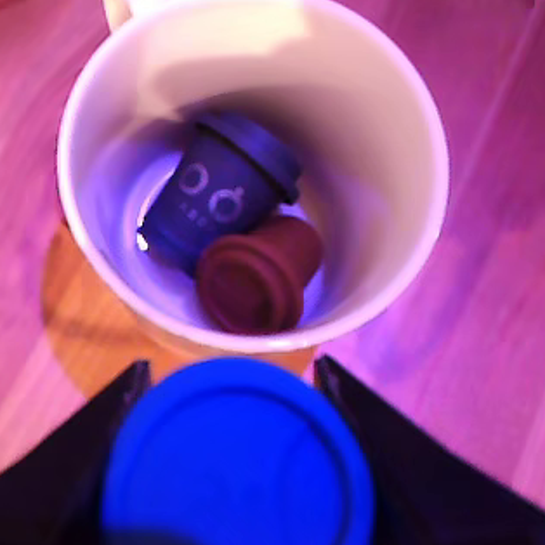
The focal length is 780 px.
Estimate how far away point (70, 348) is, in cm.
22.7
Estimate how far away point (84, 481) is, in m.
0.09
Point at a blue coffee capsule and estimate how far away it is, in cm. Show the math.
Pixel: (236, 172)
Endpoints: (186, 271), (263, 129)
Size in pixels = sqrt((263 - 186)**2 + (271 - 129)**2) = 162 px
Real size ~ 4.4 cm
Depth = focal length * real size / size in pixels = 780 * 4.4 / 162 = 21.2 cm
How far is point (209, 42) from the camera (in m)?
0.19
